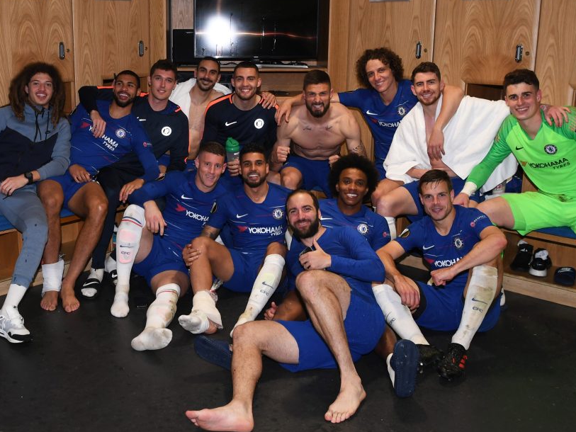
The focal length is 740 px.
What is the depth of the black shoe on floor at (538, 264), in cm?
444.9
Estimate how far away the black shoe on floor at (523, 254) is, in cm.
450.8
